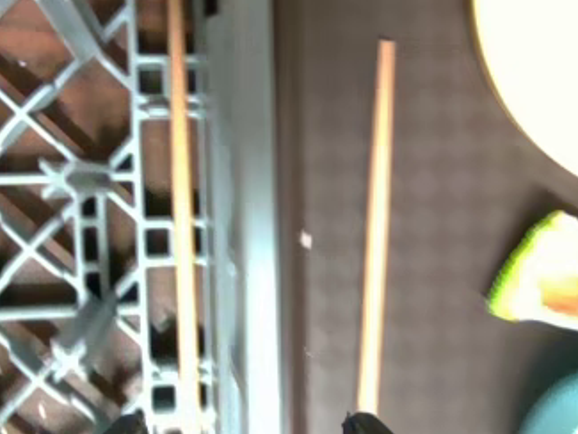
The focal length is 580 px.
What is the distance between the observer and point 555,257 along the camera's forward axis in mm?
275

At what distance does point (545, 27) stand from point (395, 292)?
0.438ft

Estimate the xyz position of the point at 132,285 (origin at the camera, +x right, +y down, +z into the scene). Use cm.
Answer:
(-6.5, 2.8, 23.5)

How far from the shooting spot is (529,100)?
0.26 metres

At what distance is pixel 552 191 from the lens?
28.4 centimetres

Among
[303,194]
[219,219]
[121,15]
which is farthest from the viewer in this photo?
[303,194]

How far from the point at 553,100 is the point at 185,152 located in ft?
0.53

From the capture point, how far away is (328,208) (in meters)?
0.26

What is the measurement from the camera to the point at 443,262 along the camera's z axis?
275 millimetres

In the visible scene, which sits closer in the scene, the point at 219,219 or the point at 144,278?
the point at 219,219

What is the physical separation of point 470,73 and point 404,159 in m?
0.05

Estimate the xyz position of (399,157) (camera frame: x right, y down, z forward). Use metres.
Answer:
(0.049, -0.027, 0.268)

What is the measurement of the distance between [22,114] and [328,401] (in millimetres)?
182

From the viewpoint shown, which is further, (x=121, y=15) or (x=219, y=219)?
(x=121, y=15)

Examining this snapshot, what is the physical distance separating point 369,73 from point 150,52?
9.6 cm

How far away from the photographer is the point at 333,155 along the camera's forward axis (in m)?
0.26

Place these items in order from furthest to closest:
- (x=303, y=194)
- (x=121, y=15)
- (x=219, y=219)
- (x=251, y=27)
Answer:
(x=303, y=194)
(x=121, y=15)
(x=219, y=219)
(x=251, y=27)

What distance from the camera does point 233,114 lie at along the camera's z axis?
6.35 inches

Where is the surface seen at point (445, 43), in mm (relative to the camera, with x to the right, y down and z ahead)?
(69, -78, 269)

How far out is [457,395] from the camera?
11.03 inches

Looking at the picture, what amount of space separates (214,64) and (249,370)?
4.20 inches

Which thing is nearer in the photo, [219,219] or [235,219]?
[235,219]

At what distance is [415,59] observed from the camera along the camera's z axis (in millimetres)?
267
